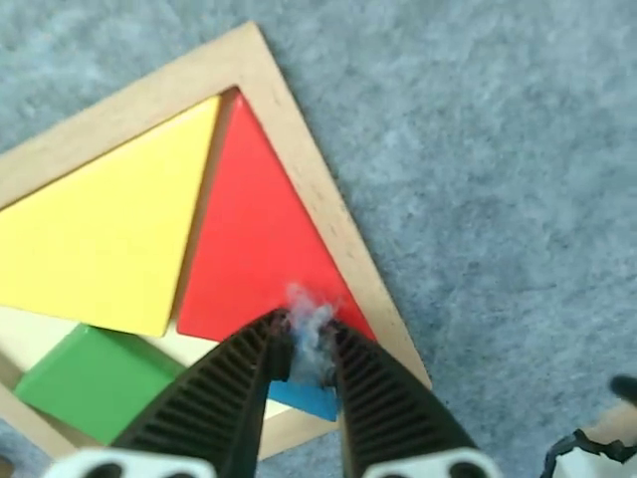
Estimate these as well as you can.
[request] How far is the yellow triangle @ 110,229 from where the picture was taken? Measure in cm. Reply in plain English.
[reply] The z-distance from the camera to the yellow triangle @ 110,229 is 11.1 cm.
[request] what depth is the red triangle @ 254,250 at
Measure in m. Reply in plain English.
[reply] From where the picture was taken, the red triangle @ 254,250 is about 0.119 m away.
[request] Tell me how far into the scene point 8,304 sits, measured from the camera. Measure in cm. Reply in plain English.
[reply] The estimated depth of point 8,304 from the camera is 11.7 cm.
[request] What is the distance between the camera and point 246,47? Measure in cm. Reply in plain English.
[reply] In this image, the depth of point 246,47 is roughly 9.6 cm.
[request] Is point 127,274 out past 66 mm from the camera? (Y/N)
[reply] Y
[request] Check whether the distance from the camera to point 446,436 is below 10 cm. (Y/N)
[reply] Y
